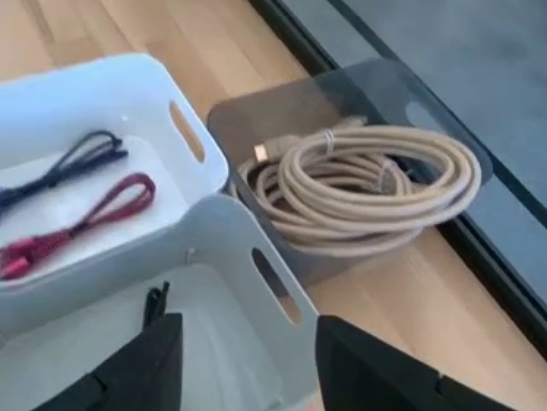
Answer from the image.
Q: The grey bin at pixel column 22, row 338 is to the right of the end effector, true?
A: No
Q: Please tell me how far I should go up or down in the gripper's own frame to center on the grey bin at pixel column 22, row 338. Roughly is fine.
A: Offset is 4 inches down.
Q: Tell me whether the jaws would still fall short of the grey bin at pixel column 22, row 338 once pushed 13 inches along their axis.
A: No
